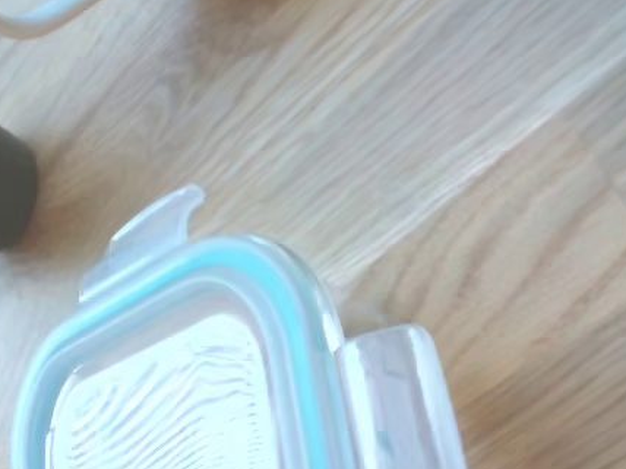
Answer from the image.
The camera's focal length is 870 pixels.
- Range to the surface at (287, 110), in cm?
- Looks like 29.5 centimeters.
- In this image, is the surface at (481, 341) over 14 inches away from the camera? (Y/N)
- N
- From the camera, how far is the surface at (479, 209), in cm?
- Depth: 23.9 centimeters.
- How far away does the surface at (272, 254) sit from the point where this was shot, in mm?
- That's 200 millimeters.
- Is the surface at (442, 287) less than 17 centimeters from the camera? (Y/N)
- N
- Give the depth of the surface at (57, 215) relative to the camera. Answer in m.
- It's 0.385 meters away.
